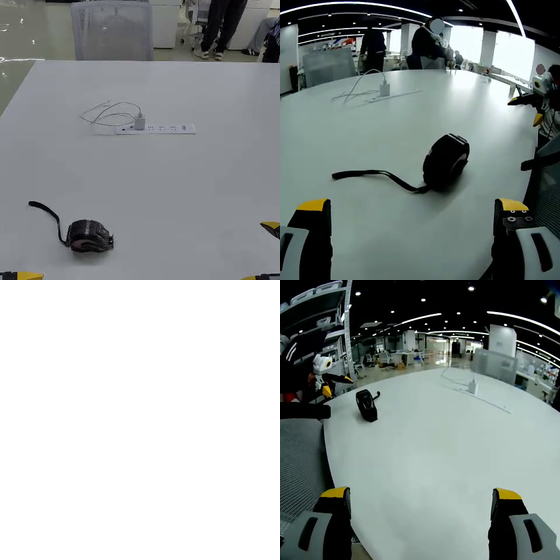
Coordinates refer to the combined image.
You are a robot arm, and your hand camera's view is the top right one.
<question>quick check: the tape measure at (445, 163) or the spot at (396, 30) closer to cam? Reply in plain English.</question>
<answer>Of the tape measure at (445, 163) and the spot at (396, 30), the lower depth value goes to the tape measure at (445, 163).</answer>
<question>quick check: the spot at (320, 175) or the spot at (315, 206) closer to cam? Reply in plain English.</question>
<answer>Of the spot at (320, 175) and the spot at (315, 206), the lower depth value goes to the spot at (315, 206).</answer>
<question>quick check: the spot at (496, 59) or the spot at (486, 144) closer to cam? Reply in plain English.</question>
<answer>Of the spot at (496, 59) and the spot at (486, 144), the lower depth value goes to the spot at (486, 144).</answer>
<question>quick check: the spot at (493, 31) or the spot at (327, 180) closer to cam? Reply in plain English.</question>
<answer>Of the spot at (493, 31) and the spot at (327, 180), the lower depth value goes to the spot at (327, 180).</answer>
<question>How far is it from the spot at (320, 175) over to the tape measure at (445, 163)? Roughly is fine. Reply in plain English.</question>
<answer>distance from the spot at (320, 175) to the tape measure at (445, 163) is roughly 25cm</answer>
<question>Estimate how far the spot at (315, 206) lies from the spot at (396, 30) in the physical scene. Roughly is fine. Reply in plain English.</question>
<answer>As the crow flies, the spot at (396, 30) to the spot at (315, 206) is 736cm.</answer>
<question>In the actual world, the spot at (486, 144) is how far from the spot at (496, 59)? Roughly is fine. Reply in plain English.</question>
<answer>A string stretched from the spot at (486, 144) to the spot at (496, 59) would measure 591cm.</answer>
